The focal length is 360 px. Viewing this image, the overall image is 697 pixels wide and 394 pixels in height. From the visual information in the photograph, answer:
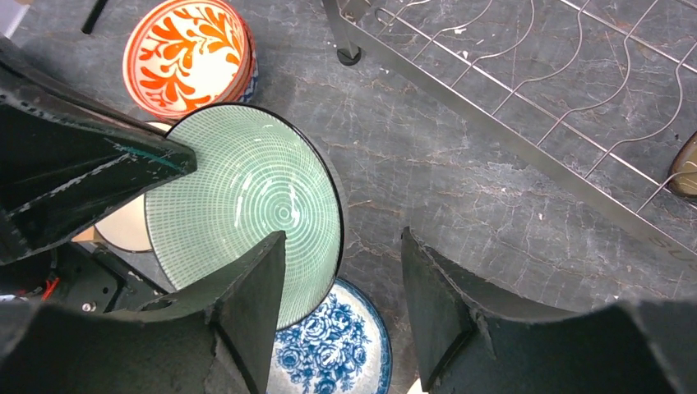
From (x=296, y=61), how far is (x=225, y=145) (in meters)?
0.204

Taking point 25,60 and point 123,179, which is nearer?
point 123,179

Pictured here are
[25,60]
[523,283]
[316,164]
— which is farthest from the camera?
[25,60]

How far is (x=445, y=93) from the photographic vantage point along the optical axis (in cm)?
25.2

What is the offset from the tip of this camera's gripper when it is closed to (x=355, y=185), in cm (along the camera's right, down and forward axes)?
(1.0, -2.9, 17.4)

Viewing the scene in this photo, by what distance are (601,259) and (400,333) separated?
0.168 m

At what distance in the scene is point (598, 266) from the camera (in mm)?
275

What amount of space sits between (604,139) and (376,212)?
7.73 inches

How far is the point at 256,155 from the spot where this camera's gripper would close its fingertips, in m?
0.075

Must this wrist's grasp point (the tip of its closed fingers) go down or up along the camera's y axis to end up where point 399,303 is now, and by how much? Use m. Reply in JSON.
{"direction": "down", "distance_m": 0.072}

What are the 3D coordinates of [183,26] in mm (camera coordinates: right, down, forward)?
(-152, -161, 330)

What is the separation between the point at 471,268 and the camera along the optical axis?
29.3cm

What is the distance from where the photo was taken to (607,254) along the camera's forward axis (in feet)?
0.902

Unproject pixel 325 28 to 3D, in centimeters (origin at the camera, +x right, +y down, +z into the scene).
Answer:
(-2.1, -17.1, 35.6)

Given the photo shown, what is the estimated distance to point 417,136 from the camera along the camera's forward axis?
0.320 meters

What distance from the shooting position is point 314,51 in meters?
0.354

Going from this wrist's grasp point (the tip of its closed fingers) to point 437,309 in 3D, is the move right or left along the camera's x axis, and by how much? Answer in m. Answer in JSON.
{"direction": "right", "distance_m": 0.024}

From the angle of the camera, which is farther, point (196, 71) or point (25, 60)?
point (25, 60)

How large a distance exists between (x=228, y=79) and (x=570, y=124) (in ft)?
1.014

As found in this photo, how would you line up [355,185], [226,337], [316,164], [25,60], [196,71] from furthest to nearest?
1. [25,60]
2. [196,71]
3. [355,185]
4. [316,164]
5. [226,337]

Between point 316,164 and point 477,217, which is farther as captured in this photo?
point 477,217

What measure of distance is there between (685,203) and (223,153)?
33.6 cm

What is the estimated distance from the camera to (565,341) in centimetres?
4.2

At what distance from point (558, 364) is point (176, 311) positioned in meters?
0.063

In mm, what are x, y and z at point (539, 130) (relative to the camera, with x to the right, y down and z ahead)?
(164, -58, 300)

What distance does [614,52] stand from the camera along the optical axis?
11.77 inches

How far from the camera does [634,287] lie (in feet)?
0.880
